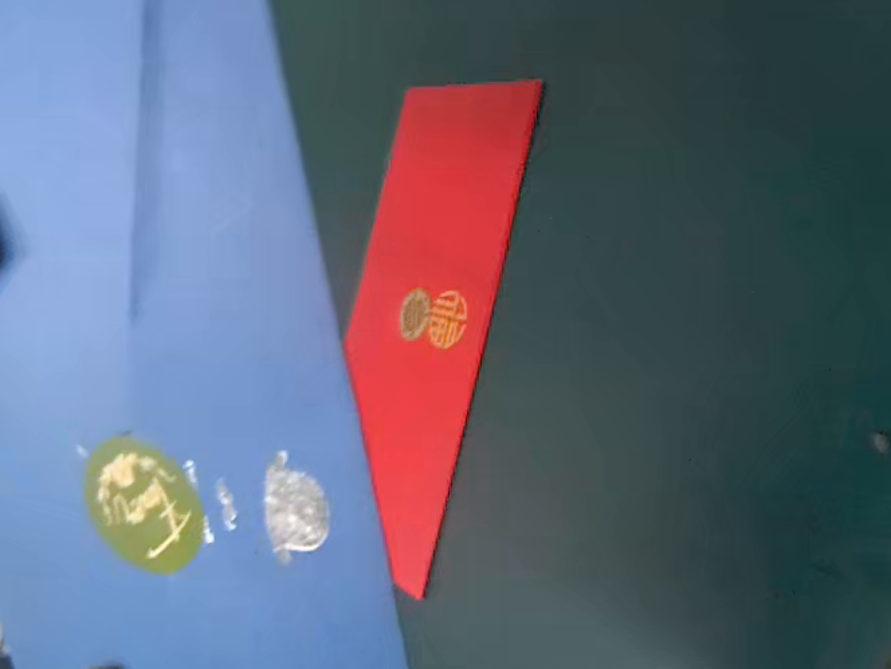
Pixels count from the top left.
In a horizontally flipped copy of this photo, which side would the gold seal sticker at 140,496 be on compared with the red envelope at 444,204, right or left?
right
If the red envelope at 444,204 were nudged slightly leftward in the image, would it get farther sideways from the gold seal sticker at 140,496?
no
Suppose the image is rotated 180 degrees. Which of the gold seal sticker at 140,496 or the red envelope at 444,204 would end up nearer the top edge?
the gold seal sticker
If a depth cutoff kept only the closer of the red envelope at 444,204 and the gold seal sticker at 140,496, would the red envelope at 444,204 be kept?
no
